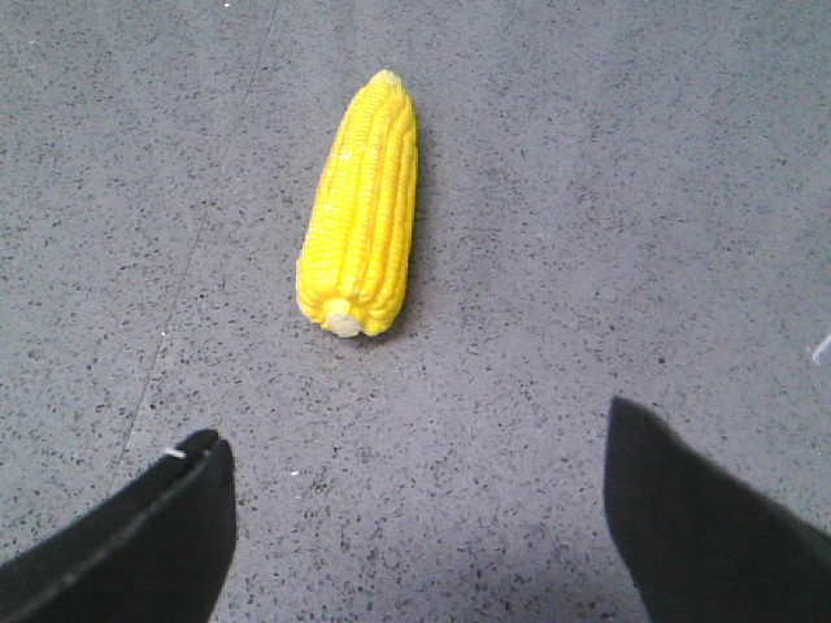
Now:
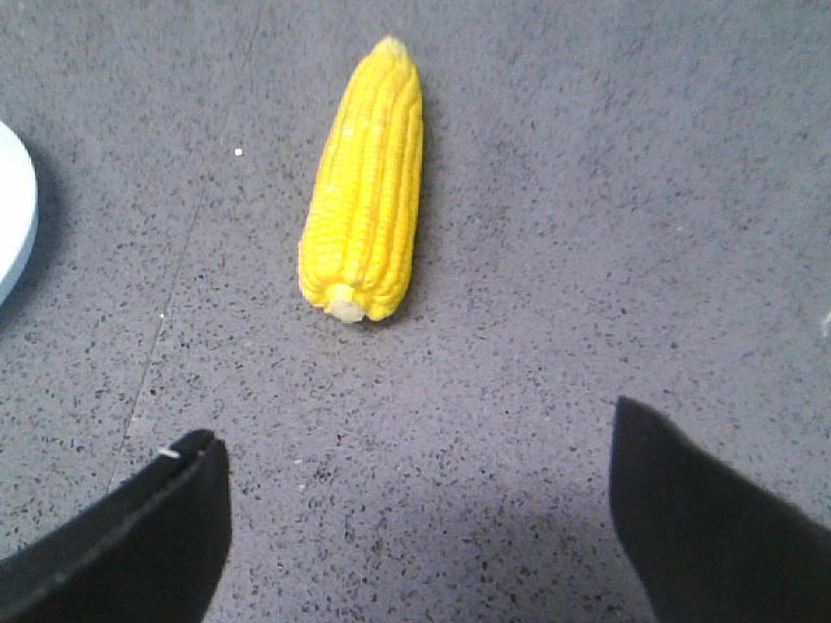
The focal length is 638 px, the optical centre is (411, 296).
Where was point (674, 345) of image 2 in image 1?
[662, 360]
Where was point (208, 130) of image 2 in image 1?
[210, 158]
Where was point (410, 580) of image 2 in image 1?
[405, 589]
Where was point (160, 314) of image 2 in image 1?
[161, 332]
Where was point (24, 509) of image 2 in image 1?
[22, 521]
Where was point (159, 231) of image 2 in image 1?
[161, 253]
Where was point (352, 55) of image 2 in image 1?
[349, 87]
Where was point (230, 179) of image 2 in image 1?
[231, 204]
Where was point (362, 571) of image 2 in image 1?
[358, 580]
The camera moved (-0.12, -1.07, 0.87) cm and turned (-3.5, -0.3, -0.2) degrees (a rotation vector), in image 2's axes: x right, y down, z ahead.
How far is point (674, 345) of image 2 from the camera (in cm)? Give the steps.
Match in image 1: (662, 360)
Lens distortion: small
With the camera's turn undone = (662, 360) rotated by (3.5, 0.3, 0.2) degrees = (665, 322)
Disparity in y = 322 - 345 = -23 px
Pixels from centre = 322 - 296 = 26 px
Depth = (focal length × move down - pixels from centre × move ahead) / disparity = (638 × (-1.07) - 26 × 0.87) / (-23) = (-682.66 - 22.62) / (-23) = -705.28 / (-23) = 30.7 cm
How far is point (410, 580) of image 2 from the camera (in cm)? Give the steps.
Match in image 1: (405, 589)
Lens distortion: small
With the camera's turn undone = (405, 589) rotated by (3.5, 0.3, 0.2) degrees = (408, 543)
Disparity in y = 543 - 580 = -37 px
Pixels from centre = 543 - 296 = 247 px
Depth = (focal length × move down - pixels from centre × move ahead) / disparity = (638 × (-1.07) - 247 × 0.87) / (-37) = (-682.66 - 214.89) / (-37) = -897.55 / (-37) = 24.3 cm
